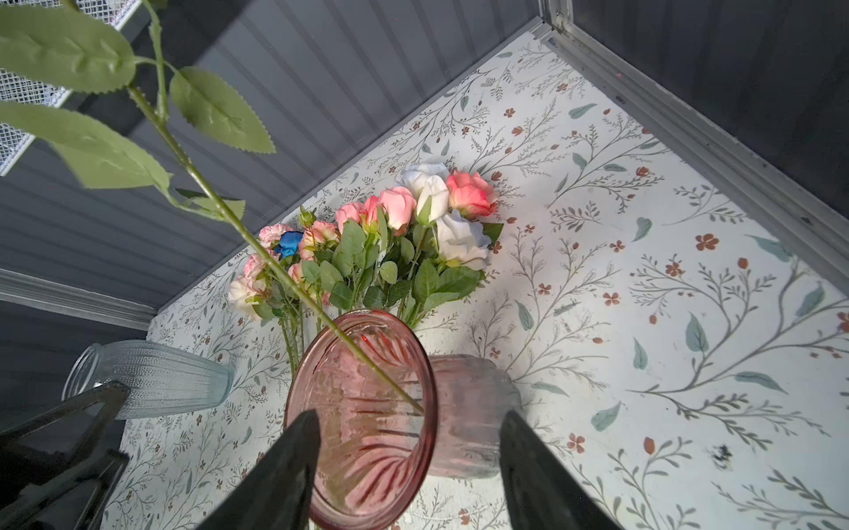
To line the pink rose seen at (473, 197) up horizontally with the blue rose seen at (287, 249) in the image, which way should it not slide, right or left? Return JSON.
Answer:
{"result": "right"}
If this photo were turned upside down, would the pink rose seen at (473, 197) show up to the left or right of the blue rose seen at (287, 249)? Return JSON.
Answer:
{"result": "left"}
To stretch a string straight from the camera to one object, which needs the longer string, the white rose seen at (461, 238) or the blue rose seen at (287, 249)? Return JSON.
Answer:
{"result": "the blue rose"}
